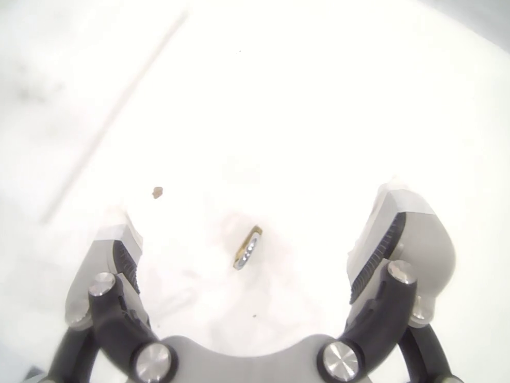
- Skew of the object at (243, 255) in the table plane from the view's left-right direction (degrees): 59
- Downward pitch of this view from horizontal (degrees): 86
